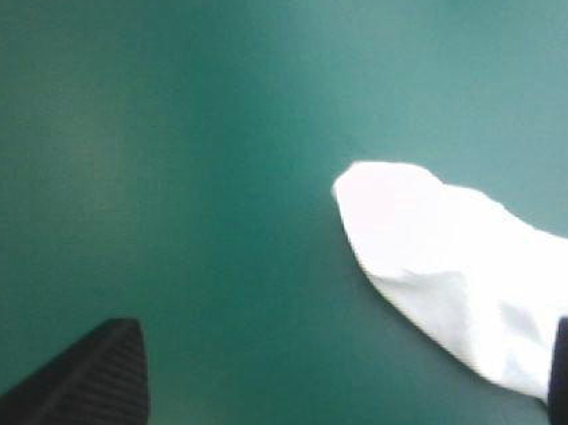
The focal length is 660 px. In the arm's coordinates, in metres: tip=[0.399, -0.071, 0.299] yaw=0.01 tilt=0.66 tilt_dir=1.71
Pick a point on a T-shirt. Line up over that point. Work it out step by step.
T-shirt: pixel (459, 263)
Spot straight below the gripper: (399, 379)
Offset right in the picture ≈ 0.034 m
Offset up in the picture ≈ 0.056 m
Picture right, in the arm's axes = (cos(yaw), sin(yaw)) = (cos(0.01), sin(0.01)) = (1.000, 0.010)
Picture up, in the arm's axes = (-sin(yaw), cos(yaw)) = (-0.010, 1.000)
Move = offset right × picture right + offset up × picture up = 0.034 × (1.000, 0.010) + 0.056 × (-0.010, 1.000) = (0.033, 0.056) m
New position = tip + move = (0.399, -0.071) + (0.033, 0.056) = (0.432, -0.015) m
Length of the move = √(0.033² + 0.056²) = 0.065 m
Already lined up (within 0.02 m)? 0.065 ≥ 0.02, so no
